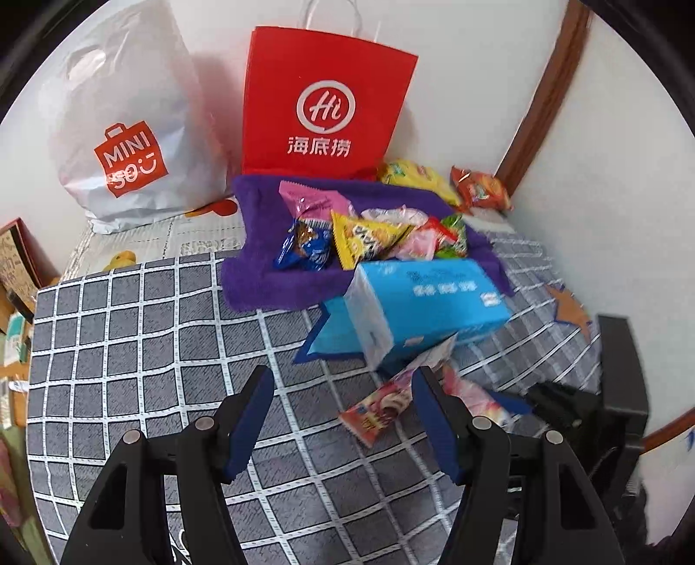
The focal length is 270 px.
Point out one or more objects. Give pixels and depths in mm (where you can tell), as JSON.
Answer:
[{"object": "red paper bag", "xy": [324, 109], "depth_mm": 305}, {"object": "purple cloth", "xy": [269, 278], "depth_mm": 230}, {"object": "grey checked cover", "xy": [130, 339], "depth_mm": 194}, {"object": "white shopping bag", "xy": [126, 144]}, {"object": "long wrapped snack bar", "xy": [387, 404], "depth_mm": 197}]

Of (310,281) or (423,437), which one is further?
(310,281)

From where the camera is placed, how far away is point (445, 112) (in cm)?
44.6

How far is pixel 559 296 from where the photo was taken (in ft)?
1.311

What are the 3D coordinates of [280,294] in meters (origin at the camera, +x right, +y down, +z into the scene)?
(-0.057, -0.007, 0.241)

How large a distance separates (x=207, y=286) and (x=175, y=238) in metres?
0.113

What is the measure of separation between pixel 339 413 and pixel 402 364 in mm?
77

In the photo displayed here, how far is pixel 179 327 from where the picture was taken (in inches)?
8.51

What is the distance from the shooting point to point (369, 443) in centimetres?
19.1

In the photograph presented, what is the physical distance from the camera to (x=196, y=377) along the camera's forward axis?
193mm

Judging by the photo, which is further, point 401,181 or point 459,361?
point 401,181

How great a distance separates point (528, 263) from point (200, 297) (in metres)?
0.562

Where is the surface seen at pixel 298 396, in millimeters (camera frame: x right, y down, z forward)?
(-36, 77, 208)

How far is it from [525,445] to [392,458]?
150 millimetres

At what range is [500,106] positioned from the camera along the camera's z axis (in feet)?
1.445

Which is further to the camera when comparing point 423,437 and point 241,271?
point 241,271

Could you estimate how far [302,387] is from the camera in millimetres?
214

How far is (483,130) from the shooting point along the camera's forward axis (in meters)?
0.501
